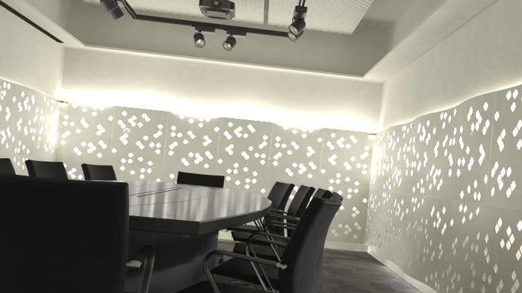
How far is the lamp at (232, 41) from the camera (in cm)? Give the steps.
Opposite edges: (224, 48), (246, 31)
Actual size ≈ 25.0 cm
Size in the image = √((246 - 224)² + (48 - 31)²) = 28 px
Focal length ≈ 590 px
Distance = focal length · actual size / size in the image = 590 · 25.0 / 28 = 526.8 cm
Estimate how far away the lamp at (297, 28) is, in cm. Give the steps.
Opposite edges: (300, 18), (293, 41)
Actual size ≈ 19.3 cm
Size in the image = √((300 - 293)² + (41 - 18)²) = 24 px
Distance = focal length · actual size / size in the image = 590 · 19.3 / 24 = 474.5 cm
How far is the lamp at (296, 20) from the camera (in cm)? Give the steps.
Opposite edges: (304, 6), (294, 35)
Actual size ≈ 23.3 cm
Size in the image = √((304 - 294)² + (35 - 6)²) = 31 px
Distance = focal length · actual size / size in the image = 590 · 23.3 / 31 = 443.5 cm
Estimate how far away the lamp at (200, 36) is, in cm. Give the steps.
Opposite edges: (194, 33), (214, 33)
Actual size ≈ 17.7 cm
Size in the image = 214 - 194 = 20 px
Distance = focal length · actual size / size in the image = 590 · 17.7 / 20 = 522.1 cm
